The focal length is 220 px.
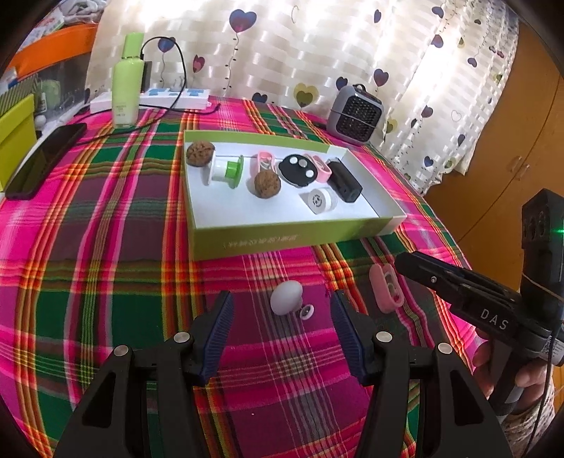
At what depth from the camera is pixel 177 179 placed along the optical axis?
0.198 meters

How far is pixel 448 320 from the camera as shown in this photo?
0.644 ft

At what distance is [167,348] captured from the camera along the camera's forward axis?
0.065 meters

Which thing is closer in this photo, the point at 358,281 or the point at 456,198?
the point at 358,281

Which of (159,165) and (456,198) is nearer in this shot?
(159,165)

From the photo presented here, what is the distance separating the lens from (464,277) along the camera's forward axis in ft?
0.464

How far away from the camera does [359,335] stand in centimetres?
7.4

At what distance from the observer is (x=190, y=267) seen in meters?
0.146

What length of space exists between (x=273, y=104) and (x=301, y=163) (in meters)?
0.392

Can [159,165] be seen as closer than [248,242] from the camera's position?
No

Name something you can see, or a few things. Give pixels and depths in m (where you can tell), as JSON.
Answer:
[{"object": "green-and-white box", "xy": [282, 240], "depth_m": 0.169}, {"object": "white mushroom-shaped knob", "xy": [285, 298], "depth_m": 0.134}, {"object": "small white ring", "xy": [306, 311]}]

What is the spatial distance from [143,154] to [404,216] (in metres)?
0.322

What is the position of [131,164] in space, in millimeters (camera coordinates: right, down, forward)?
(-168, -84, 190)

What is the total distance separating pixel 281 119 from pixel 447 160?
82.4 centimetres

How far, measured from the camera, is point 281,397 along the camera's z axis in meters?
0.109

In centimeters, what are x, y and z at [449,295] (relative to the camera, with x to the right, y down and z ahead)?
(10.9, 3.6, 10.7)

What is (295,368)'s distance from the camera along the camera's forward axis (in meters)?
0.124

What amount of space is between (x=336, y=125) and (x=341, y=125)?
0.011 m
